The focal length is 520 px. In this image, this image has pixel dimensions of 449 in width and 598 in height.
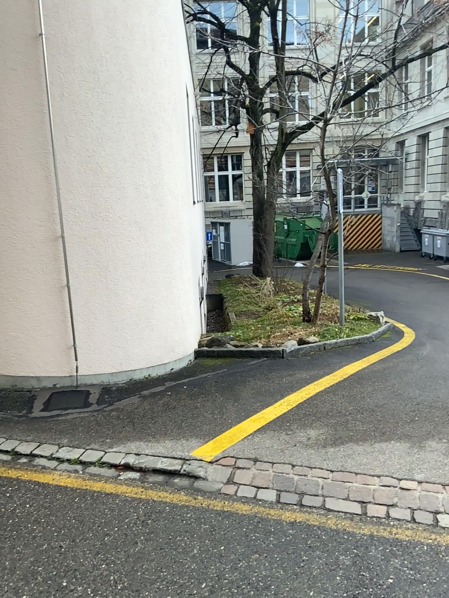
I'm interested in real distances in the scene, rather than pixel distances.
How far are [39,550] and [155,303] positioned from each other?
2.68m

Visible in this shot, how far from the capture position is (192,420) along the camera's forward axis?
375cm

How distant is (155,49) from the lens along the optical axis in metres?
4.51

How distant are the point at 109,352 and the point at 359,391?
7.13 ft

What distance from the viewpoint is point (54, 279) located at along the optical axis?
4216mm

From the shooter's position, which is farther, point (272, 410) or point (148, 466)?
point (272, 410)

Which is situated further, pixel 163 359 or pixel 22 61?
pixel 163 359

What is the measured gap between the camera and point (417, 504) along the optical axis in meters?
2.66

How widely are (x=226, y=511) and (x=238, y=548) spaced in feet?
0.95

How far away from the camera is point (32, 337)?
168 inches

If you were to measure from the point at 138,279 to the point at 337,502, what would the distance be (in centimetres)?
265

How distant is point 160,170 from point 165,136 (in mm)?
317

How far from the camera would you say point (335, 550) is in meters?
2.34

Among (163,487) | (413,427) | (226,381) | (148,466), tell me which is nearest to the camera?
(163,487)

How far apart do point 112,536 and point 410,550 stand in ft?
4.53

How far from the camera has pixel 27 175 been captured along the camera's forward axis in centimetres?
402

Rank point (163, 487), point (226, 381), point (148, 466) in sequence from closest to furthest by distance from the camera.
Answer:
point (163, 487) < point (148, 466) < point (226, 381)

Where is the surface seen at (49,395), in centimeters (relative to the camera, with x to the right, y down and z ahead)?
(-143, 79, 423)

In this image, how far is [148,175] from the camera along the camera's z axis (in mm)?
4604

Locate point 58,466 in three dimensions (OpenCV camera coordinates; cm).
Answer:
(-101, 101, 314)

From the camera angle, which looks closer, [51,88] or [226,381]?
[51,88]

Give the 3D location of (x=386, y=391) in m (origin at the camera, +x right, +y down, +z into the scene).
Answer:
(1.36, 0.78, 4.35)

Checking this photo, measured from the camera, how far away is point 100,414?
12.7 ft
